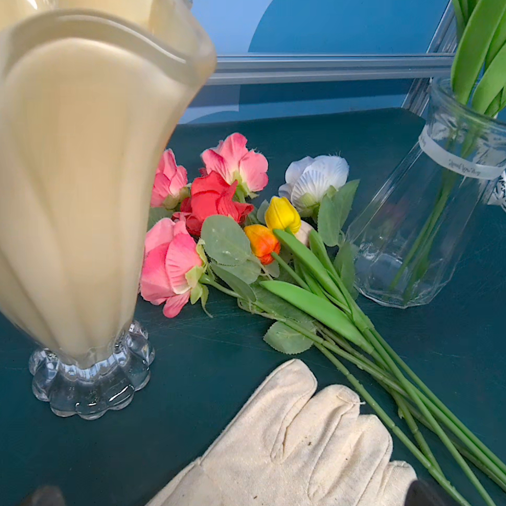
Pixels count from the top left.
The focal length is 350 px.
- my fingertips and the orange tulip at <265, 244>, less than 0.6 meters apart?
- Yes
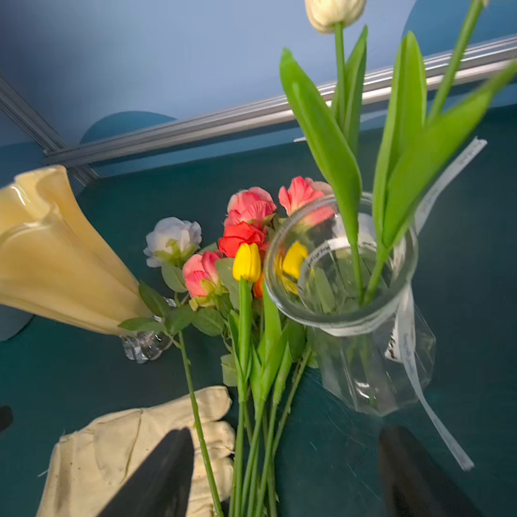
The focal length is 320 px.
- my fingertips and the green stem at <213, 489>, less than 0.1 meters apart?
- No
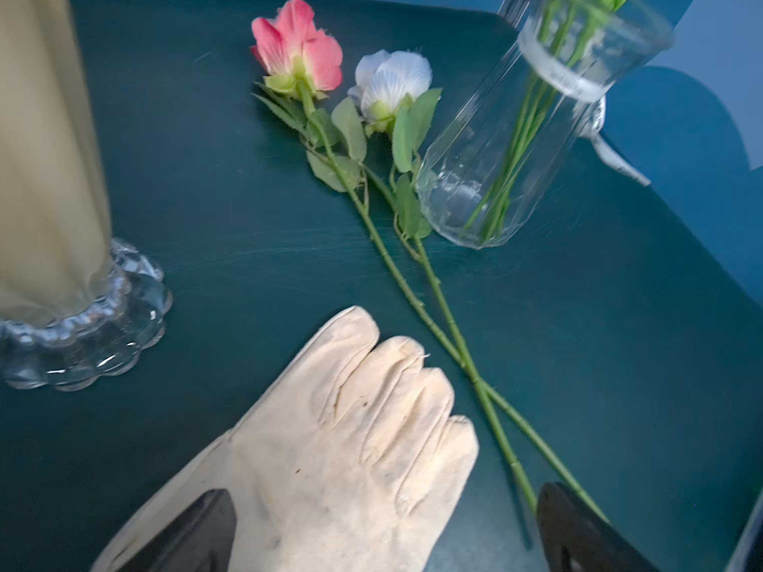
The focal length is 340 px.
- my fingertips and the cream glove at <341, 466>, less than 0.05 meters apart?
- No
